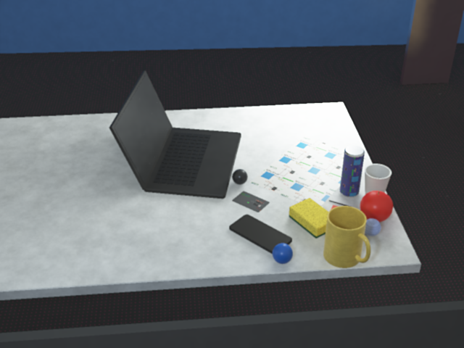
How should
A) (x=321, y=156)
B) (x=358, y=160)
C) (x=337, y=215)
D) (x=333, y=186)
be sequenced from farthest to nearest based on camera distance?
1. (x=321, y=156)
2. (x=333, y=186)
3. (x=358, y=160)
4. (x=337, y=215)

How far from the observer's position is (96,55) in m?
4.177

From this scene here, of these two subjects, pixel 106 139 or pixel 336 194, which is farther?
pixel 106 139

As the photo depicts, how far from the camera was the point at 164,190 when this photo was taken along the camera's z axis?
168.5cm

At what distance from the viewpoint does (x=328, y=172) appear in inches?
69.77

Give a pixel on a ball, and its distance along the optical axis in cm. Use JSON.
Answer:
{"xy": [239, 176], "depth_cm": 169.7}

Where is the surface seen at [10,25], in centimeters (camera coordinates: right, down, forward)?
(-143.4, -96.5, 409.9)

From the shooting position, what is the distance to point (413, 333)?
1137 millimetres

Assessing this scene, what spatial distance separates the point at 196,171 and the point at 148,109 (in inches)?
9.21

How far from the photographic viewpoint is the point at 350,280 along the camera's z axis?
8.069ft

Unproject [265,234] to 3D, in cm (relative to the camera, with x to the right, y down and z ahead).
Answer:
(8.2, 14.7, 154.1)

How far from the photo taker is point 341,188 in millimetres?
1678

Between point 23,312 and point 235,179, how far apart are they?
111.6cm

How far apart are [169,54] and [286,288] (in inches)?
88.36

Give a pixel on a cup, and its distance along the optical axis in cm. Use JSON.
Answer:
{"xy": [376, 177], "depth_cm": 161.1}

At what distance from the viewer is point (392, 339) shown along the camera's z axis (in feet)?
3.742

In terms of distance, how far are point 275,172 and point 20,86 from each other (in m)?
2.527

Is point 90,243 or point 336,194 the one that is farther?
point 336,194

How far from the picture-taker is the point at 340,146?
6.169 ft
